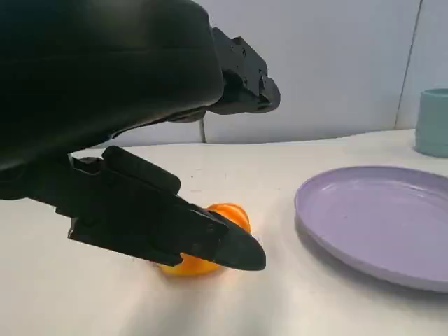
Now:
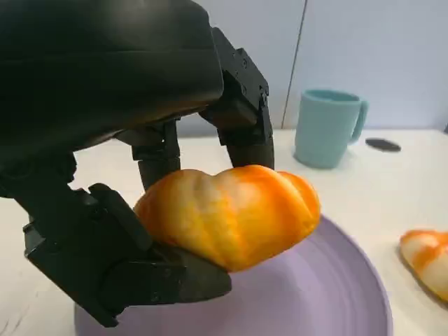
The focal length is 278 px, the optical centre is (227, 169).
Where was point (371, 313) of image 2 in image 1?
out of view
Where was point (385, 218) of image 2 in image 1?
out of view
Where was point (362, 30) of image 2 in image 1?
out of view
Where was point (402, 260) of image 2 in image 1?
out of view
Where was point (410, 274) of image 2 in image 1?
out of view
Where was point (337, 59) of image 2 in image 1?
out of view
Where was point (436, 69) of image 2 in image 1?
out of view
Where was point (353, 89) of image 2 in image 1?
out of view
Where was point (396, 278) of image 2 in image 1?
out of view
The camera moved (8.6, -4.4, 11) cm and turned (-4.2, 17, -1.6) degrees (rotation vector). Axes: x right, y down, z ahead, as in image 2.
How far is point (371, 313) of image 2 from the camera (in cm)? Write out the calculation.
Same point in image 1: out of view, so can't triangulate
Depth ≈ 16.7 cm
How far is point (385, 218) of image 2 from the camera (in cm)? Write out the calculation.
Same point in image 1: out of view, so can't triangulate
Depth ≈ 28.1 cm
